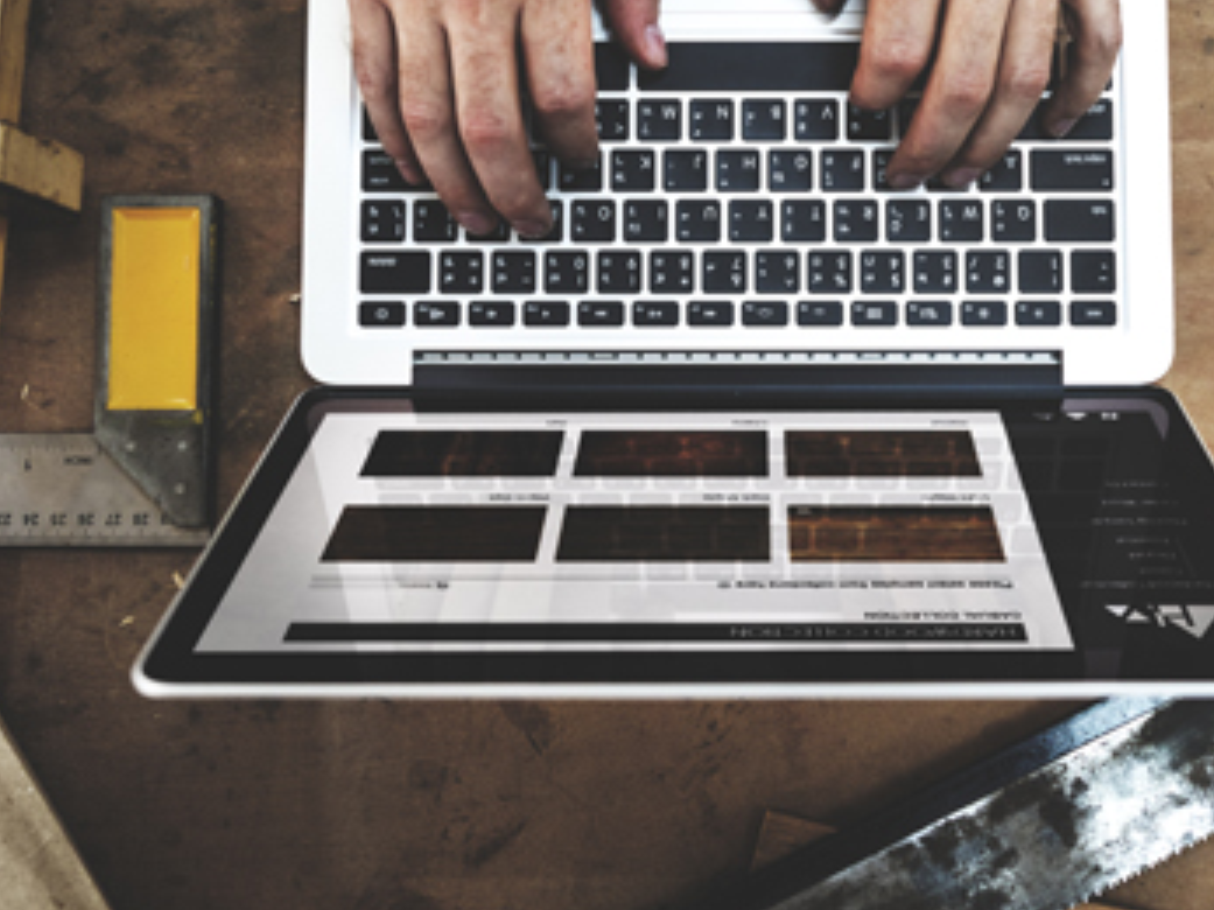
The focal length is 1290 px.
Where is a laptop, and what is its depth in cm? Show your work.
Location: (743, 372)
Opposite edges: (281, 425), (1163, 330)
Size in the image = sqrt((1163 - 281)^2 + (425 - 330)^2) = 887 px
Actual size ≈ 31.0 cm
Depth = focal length * actual size / size in the image = 1290 * 31.0 / 887 = 45.1 cm
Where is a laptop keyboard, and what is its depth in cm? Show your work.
Location: (757, 218)
Opposite edges: (365, 225), (1114, 204)
Size in the image = sqrt((1114 - 365)^2 + (225 - 204)^2) = 749 px
Actual size ≈ 27.5 cm
Depth = focal length * actual size / size in the image = 1290 * 27.5 / 749 = 47.4 cm
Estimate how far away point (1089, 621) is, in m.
0.373
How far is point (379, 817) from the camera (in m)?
0.502
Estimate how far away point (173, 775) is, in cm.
50.2
